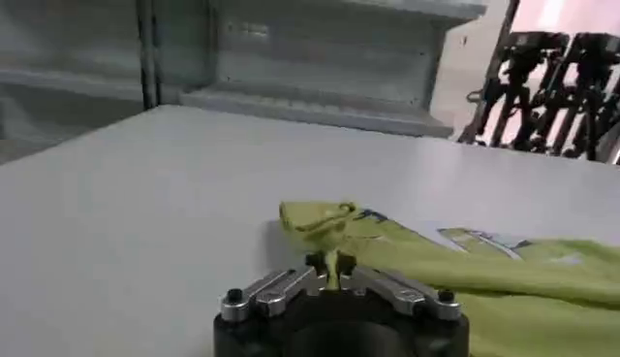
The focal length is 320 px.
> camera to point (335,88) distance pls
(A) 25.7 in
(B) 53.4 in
(B)
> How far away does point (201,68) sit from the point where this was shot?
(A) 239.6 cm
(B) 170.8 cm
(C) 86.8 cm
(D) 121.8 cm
(D)
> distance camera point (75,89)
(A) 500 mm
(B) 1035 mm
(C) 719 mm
(B)
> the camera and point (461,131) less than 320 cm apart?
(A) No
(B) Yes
(B)
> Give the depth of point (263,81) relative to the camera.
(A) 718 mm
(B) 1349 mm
(B)
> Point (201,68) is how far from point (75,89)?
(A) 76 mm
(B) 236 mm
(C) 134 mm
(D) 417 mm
(D)
